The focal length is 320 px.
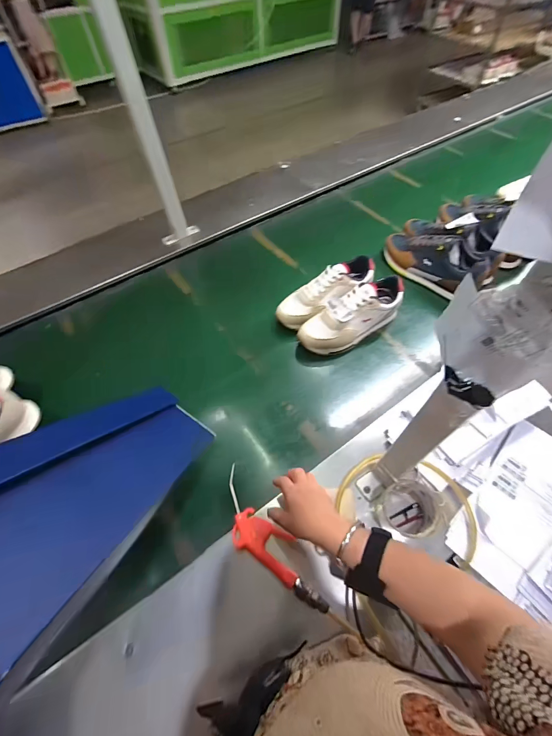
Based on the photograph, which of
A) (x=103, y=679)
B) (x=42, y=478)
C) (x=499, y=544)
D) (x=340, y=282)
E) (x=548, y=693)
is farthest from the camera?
(x=340, y=282)

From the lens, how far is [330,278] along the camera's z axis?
0.760m

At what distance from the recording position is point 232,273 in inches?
36.49

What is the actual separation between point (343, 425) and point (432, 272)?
50.2cm

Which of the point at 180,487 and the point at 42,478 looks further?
the point at 180,487

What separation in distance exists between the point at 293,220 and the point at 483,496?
0.933 metres

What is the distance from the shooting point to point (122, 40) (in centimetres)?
61.7

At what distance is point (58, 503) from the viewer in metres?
0.294

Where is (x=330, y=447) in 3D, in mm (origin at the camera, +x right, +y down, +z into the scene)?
(108, 159, 630)

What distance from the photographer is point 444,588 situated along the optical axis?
12.06 inches

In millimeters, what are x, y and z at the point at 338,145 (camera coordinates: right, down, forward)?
(239, -856, 1214)

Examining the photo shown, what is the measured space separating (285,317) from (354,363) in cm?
19.9

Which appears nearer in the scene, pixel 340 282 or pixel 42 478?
pixel 42 478

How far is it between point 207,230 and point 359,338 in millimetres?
620

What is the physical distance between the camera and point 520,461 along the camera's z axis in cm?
57.7

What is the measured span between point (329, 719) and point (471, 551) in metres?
0.417

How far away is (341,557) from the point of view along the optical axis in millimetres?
384

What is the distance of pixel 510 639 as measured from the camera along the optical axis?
0.780 ft

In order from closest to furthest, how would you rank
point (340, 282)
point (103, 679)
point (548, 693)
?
point (548, 693) < point (103, 679) < point (340, 282)

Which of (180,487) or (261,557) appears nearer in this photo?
(261,557)

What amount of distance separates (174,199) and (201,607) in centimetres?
94.8

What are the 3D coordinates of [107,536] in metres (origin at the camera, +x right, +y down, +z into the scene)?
(-0.175, 0.175, 0.326)

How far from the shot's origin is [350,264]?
0.797 meters
